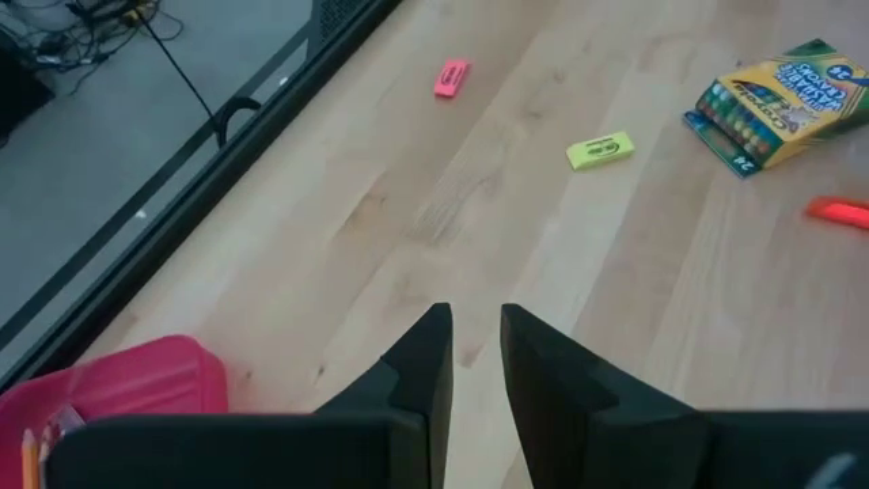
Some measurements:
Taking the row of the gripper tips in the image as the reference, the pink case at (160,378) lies below it.
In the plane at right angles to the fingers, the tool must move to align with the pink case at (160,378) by 19 cm left and 12 cm down.
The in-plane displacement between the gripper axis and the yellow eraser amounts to 11 cm right and 1 cm up.
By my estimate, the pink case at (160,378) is 29 cm from the camera.
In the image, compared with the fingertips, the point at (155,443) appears lower.
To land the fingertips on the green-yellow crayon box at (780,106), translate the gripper 24 cm right, 4 cm up and 24 cm forward.
